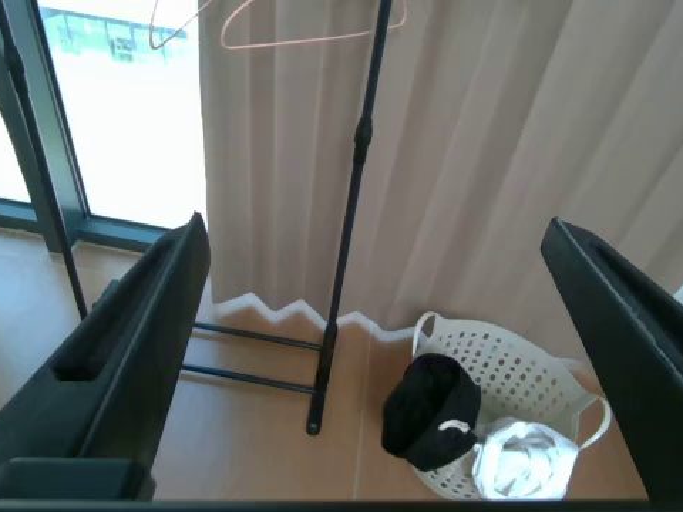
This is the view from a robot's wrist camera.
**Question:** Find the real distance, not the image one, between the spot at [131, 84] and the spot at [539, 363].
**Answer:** 1.44 metres

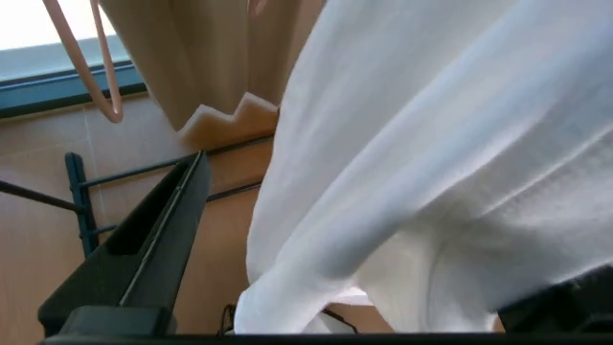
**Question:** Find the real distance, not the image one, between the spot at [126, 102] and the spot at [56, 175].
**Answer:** 0.34 metres

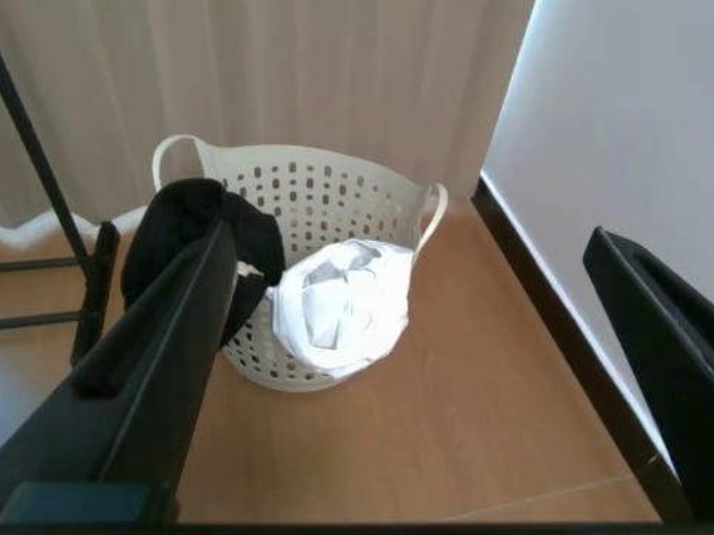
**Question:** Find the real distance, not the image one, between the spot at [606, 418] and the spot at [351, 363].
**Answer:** 0.57 metres

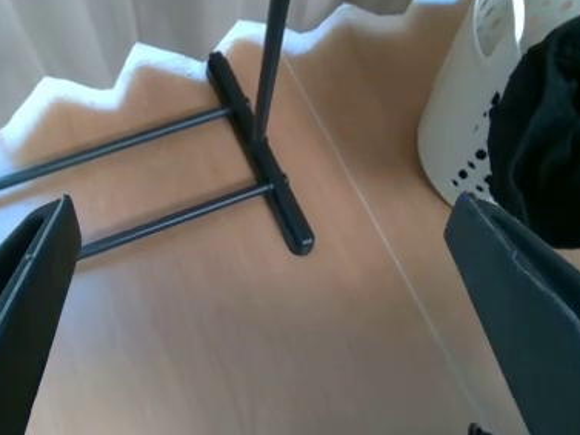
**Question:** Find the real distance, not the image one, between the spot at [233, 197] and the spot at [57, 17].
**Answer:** 0.37 metres

